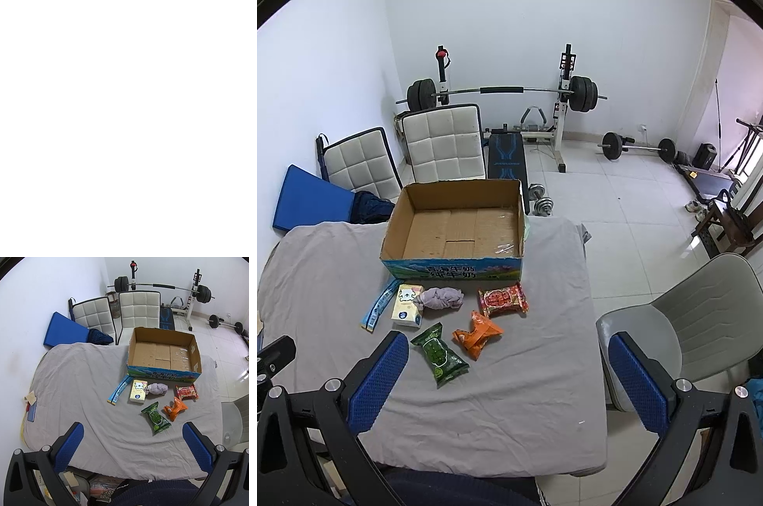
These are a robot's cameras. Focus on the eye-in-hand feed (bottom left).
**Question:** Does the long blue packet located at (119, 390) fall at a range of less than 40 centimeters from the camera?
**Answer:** no

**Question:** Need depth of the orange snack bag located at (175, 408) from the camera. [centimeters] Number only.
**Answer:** 43.8

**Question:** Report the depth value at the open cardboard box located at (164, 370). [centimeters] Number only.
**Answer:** 44.5

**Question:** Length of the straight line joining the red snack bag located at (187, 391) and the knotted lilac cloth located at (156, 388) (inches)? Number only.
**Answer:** 5.8

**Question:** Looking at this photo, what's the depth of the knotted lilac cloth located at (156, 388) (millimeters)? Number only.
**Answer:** 479

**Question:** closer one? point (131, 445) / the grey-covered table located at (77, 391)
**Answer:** point (131, 445)

